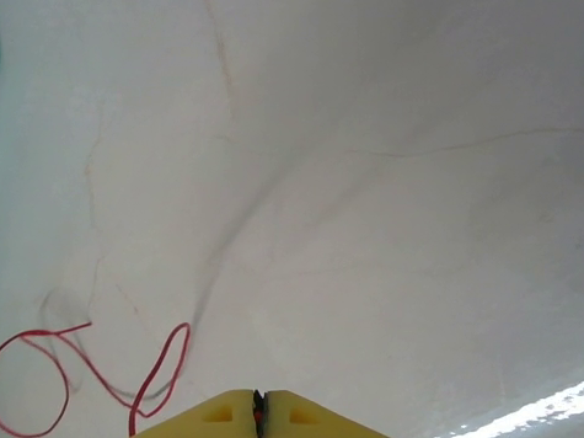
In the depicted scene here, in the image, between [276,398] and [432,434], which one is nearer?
[276,398]

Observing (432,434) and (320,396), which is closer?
(432,434)

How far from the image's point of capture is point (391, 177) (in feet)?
0.519

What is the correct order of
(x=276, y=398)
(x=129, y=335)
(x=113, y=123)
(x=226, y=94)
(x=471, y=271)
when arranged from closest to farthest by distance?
1. (x=276, y=398)
2. (x=471, y=271)
3. (x=226, y=94)
4. (x=113, y=123)
5. (x=129, y=335)

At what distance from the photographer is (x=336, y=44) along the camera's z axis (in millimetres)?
159

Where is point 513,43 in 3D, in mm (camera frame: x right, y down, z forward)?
(58, -46, 133)

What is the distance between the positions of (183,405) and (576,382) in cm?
17.8

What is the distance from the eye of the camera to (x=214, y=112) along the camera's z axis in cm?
19.1

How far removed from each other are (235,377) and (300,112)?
0.401 ft

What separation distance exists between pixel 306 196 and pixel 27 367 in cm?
27.7

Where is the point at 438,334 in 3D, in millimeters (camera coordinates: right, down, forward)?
(48, 38, 161)

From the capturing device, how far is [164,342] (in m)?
0.240

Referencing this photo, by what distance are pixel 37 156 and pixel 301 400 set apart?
0.241 meters

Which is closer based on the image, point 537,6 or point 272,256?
point 537,6

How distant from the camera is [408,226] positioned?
0.159 metres

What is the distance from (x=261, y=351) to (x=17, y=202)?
0.621 ft

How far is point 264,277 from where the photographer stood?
19.5 centimetres

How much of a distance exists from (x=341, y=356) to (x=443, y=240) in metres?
0.061

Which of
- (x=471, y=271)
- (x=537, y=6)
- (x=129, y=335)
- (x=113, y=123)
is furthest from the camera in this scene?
(x=129, y=335)

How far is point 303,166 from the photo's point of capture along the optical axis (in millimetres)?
175

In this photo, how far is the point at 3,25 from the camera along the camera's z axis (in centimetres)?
25.5

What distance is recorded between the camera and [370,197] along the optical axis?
164 millimetres

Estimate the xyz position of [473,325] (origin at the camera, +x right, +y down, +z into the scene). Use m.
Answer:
(0.057, 0.034, 0.154)
